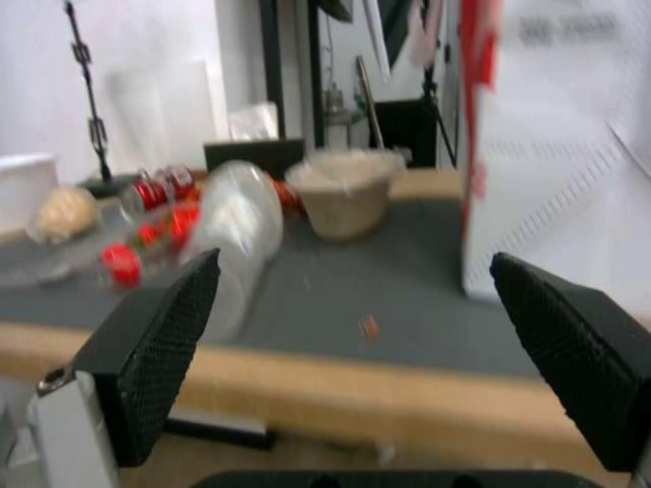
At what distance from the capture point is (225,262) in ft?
0.857

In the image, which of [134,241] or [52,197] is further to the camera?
[52,197]

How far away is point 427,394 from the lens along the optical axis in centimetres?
19.9

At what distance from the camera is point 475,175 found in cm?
26.3

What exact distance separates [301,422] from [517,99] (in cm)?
23.2

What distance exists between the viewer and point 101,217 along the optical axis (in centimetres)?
62.0

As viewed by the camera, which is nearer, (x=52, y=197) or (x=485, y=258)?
(x=485, y=258)

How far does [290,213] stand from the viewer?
54.7cm

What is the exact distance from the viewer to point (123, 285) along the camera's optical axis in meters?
0.359

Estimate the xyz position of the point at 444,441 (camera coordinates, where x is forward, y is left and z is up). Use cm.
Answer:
(18.8, -6.8, -8.5)

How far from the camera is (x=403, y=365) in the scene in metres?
0.222

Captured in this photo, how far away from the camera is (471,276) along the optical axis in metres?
0.282

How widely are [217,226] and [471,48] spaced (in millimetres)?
236

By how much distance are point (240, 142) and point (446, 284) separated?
2.008ft

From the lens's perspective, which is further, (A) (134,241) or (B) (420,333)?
(A) (134,241)

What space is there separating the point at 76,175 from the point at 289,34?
78.7 centimetres

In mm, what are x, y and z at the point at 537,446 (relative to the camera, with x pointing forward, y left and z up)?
(174, -113, -82)

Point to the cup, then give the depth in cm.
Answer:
(237,224), 28.8 cm
